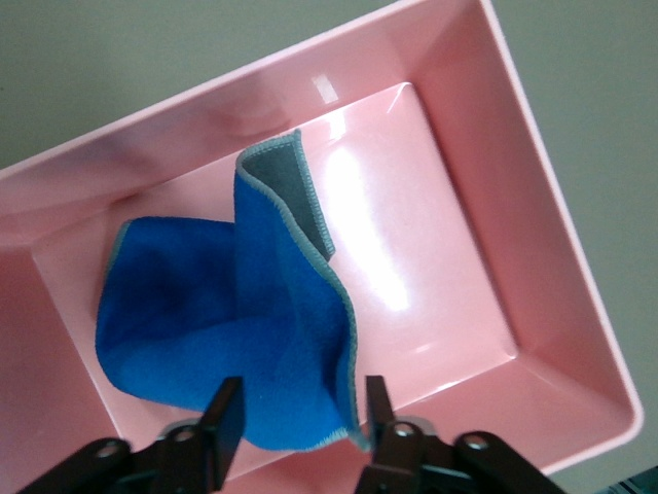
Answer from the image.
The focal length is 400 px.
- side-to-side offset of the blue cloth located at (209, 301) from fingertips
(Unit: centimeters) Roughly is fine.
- The sideways correction needed to align the end effector with the blue cloth located at (209, 301) is 7 cm to the left.
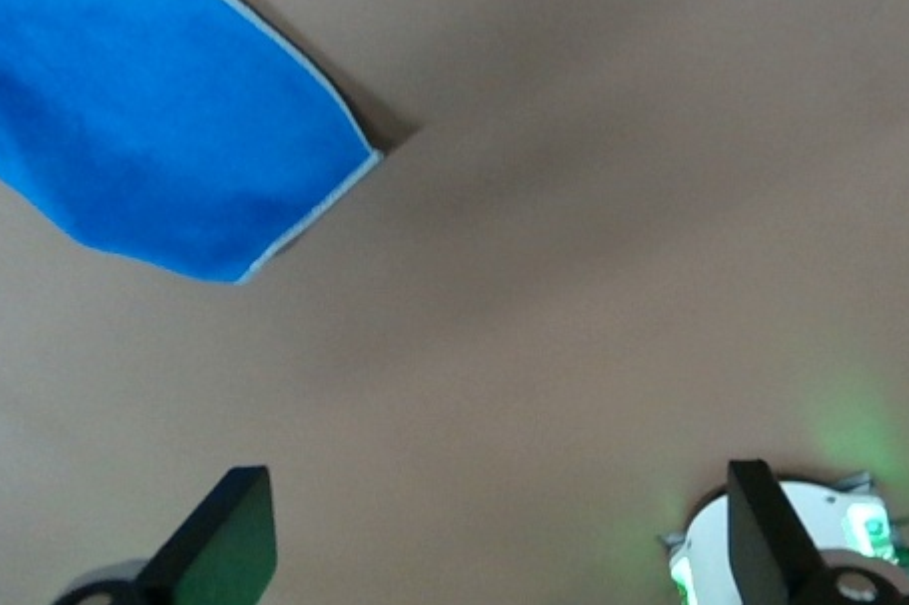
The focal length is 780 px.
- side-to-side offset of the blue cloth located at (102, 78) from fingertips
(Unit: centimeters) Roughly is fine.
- The sideways correction needed to align the end effector with the blue cloth located at (102, 78) is 25 cm to the left.
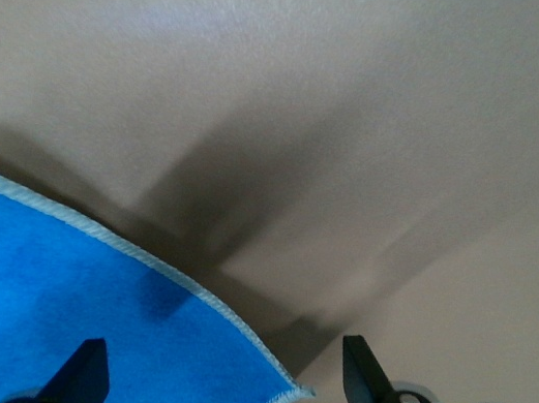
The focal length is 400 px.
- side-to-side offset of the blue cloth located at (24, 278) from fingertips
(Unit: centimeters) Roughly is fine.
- The sideways correction needed to align the end effector with the blue cloth located at (24, 278) is 8 cm to the left.
